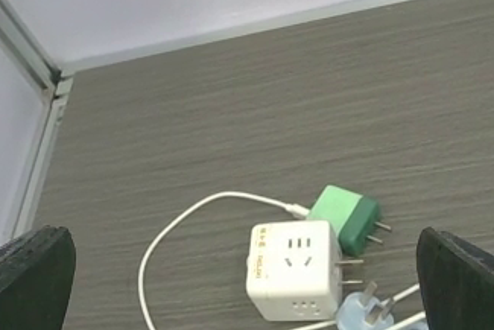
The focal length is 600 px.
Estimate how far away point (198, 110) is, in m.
0.596
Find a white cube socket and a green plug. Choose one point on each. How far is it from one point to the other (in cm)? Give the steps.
White cube socket: pixel (292, 269), depth: about 39.5 cm
Green plug: pixel (345, 215), depth: about 44.3 cm
Offset in the image plane: about 5.3 cm
Depth offset = 44.3 - 39.5 = 4.8 cm
Straight-line distance = sqrt(offset in the image plane^2 + depth offset^2) = sqrt(5.3^2 + 4.8^2) = 7.2 cm
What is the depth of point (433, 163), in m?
0.481
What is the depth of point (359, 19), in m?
0.608
